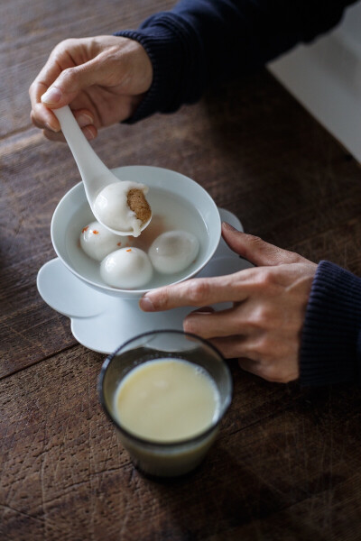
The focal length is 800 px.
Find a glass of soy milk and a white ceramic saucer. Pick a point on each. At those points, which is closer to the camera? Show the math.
Glass of soy milk: pixel (165, 398), depth ≈ 51.0 cm
White ceramic saucer: pixel (120, 313), depth ≈ 58.3 cm
Comparison: 51.0 < 58.3
Closer to the camera: glass of soy milk
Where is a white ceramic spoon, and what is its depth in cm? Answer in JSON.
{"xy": [87, 162], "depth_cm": 62.3}
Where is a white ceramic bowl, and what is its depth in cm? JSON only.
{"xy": [156, 182], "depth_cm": 62.8}
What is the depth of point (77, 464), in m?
0.531
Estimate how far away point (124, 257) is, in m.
0.582
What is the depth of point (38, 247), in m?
0.640
